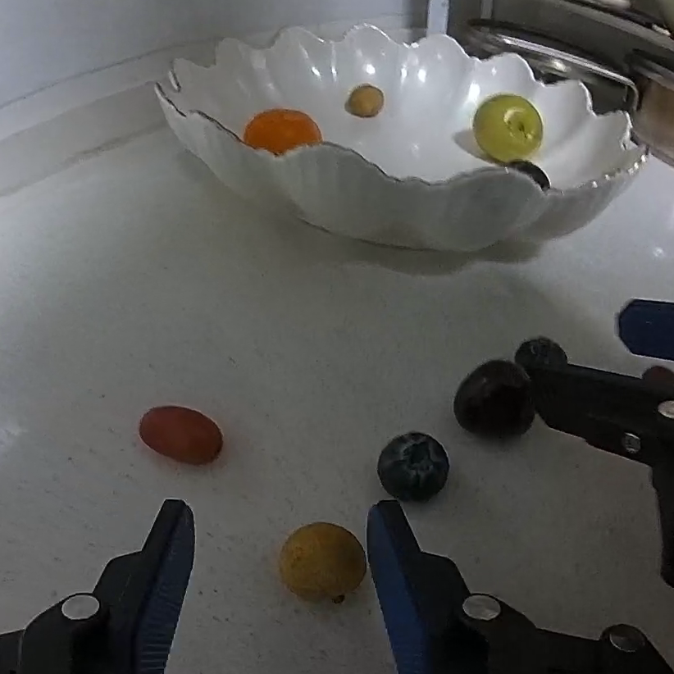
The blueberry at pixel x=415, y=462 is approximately 22 mm in width.
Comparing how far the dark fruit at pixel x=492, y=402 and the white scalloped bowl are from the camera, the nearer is the dark fruit.
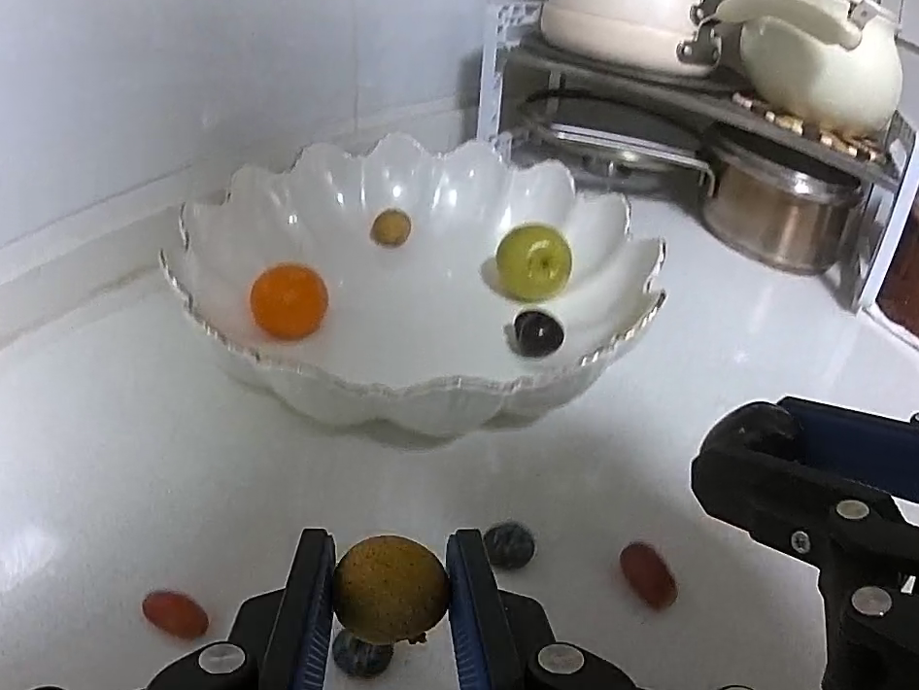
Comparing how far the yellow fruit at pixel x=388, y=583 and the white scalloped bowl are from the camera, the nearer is the yellow fruit.
